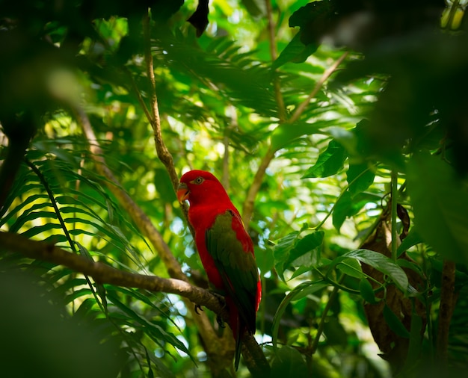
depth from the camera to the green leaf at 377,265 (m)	1.008
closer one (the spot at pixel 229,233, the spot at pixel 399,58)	spot at pixel 399,58
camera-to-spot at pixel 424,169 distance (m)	0.795
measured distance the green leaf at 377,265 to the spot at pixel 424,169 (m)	0.249
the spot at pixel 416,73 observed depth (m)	0.673
